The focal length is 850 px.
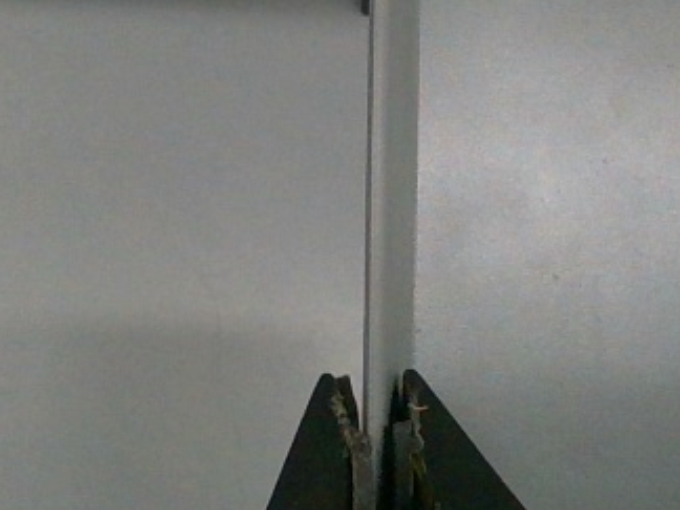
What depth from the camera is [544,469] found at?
21.3cm

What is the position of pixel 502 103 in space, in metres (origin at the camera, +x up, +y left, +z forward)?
(0.055, -0.058, 0.305)

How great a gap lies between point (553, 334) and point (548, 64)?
122mm

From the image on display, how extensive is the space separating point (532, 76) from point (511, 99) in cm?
1.8

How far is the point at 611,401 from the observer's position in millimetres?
244

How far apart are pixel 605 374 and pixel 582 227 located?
0.172 ft

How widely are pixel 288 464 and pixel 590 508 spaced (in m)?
0.15

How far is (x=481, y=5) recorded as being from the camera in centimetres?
33.1

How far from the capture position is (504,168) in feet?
0.93

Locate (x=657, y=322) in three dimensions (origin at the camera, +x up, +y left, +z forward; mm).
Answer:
(-21, -99, 272)

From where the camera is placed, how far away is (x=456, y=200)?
0.875ft

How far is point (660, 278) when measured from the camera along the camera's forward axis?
283 mm

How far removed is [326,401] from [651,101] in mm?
273

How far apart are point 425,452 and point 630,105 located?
0.27 m

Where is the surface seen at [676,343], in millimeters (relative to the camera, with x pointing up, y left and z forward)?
(-27, -105, 272)

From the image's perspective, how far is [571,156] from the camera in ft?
0.97

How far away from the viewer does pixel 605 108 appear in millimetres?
315

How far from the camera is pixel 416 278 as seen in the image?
0.761 feet
